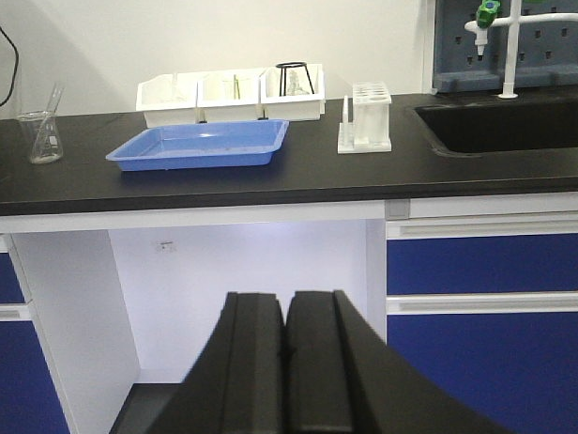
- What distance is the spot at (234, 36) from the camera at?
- Approximately 1.34 meters.
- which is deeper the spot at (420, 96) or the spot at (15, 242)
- The spot at (420, 96).
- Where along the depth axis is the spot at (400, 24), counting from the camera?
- Approximately 1.29 meters.
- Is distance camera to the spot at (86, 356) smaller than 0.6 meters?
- No.
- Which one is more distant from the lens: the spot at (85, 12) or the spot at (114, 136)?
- The spot at (85, 12).
